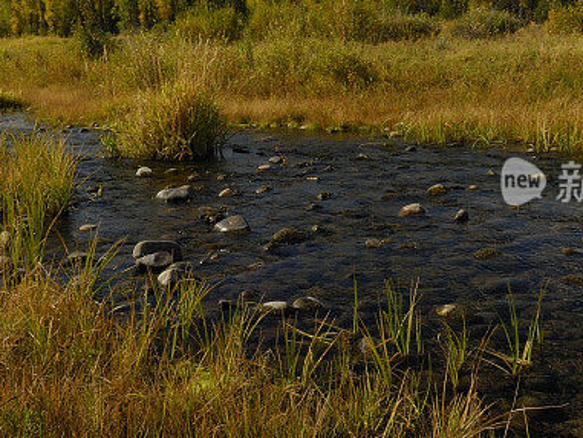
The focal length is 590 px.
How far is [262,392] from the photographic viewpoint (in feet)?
8.91

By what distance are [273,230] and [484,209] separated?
2.37 metres

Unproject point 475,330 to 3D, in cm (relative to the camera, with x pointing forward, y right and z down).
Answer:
(379, 111, 67)

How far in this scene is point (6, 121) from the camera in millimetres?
12603

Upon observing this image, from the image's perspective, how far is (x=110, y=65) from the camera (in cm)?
1432

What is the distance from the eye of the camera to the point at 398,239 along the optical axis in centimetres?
544

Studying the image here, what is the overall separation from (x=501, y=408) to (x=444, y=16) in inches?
1875

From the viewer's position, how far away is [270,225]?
19.1 feet

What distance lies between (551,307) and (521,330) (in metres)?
0.50

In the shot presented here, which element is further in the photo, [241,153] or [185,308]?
[241,153]

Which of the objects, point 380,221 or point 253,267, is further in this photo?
point 380,221

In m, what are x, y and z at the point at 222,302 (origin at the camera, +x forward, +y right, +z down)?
(3.94, -0.47, 0.55)

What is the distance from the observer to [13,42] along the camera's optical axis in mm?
41718

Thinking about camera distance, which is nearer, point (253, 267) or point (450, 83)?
point (253, 267)

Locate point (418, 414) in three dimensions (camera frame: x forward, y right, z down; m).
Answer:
(2.61, 0.52, 0.81)

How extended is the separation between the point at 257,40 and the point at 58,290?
19.7m

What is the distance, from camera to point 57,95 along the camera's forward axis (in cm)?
1538

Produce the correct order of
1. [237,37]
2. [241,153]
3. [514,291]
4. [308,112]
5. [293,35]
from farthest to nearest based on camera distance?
[237,37] → [293,35] → [308,112] → [241,153] → [514,291]

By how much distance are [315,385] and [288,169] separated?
566 cm

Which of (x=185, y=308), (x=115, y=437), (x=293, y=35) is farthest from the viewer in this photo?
(x=293, y=35)

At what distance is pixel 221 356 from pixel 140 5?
6117 cm

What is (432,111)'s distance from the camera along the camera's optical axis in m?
11.7

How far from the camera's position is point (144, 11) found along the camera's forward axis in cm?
5810
